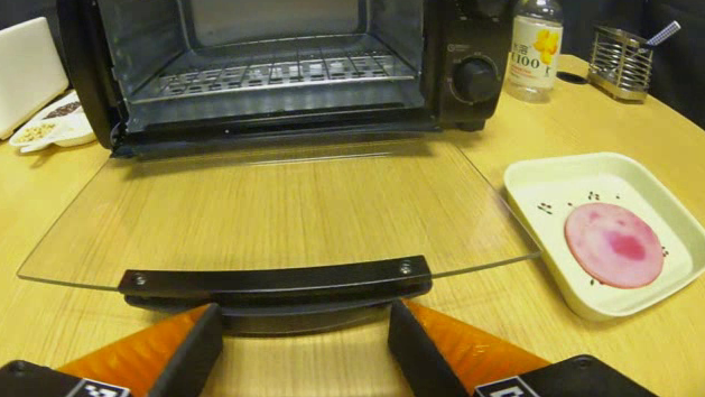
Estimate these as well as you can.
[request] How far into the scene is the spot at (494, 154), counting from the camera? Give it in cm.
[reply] 27.7 centimetres
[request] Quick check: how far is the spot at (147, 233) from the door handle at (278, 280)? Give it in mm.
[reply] 115 millimetres
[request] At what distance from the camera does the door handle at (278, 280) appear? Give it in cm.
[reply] 14.8 centimetres
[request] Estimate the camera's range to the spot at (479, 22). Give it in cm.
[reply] 21.5 centimetres
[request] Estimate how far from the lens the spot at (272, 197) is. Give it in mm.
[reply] 236 millimetres
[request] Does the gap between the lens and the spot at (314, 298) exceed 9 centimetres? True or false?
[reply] true
